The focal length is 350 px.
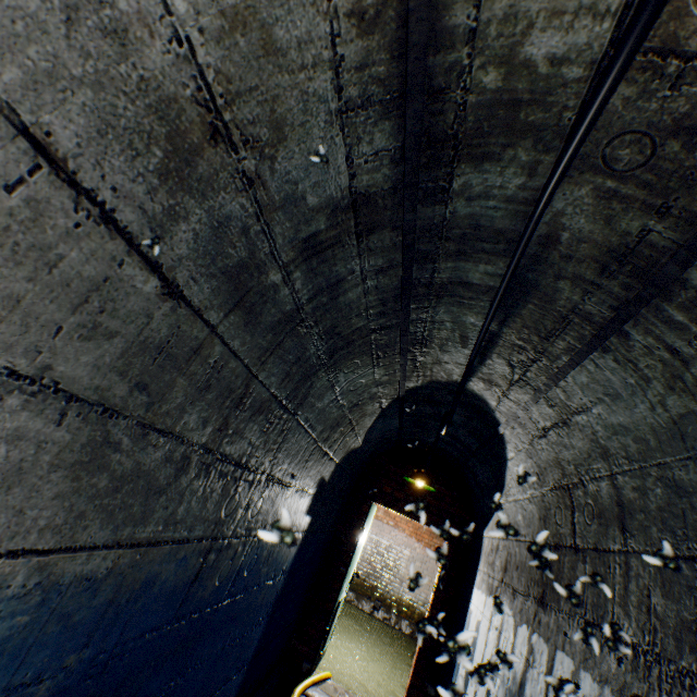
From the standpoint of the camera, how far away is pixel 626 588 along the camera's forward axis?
146 cm

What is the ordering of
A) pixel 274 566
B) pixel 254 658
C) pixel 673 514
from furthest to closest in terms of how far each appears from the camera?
pixel 254 658, pixel 274 566, pixel 673 514

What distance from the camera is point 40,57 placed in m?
0.52

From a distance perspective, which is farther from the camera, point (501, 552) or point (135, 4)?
point (501, 552)

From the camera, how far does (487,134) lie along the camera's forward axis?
1.03 metres

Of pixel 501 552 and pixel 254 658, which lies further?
pixel 501 552

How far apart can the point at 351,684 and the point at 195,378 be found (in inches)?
274

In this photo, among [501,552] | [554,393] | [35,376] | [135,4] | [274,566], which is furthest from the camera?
[501,552]

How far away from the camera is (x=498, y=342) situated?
198 centimetres

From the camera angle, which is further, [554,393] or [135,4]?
[554,393]

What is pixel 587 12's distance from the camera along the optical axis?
759 millimetres

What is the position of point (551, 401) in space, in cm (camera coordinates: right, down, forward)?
(117, 30, 200)

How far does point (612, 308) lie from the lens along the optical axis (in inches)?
52.1

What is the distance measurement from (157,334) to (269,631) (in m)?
3.30

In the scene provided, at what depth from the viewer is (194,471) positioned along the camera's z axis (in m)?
1.27

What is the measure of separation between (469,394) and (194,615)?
7.25 feet

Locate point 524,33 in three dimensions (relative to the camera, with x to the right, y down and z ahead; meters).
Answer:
(0.41, -0.74, 0.82)

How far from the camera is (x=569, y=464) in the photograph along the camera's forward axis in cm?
207

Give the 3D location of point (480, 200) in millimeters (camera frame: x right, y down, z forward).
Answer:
(470, -524, 1238)

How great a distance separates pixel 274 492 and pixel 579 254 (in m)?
1.97

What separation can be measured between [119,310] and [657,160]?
141 cm

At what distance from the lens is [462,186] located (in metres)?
1.19

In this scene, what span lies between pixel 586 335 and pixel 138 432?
1.73 metres
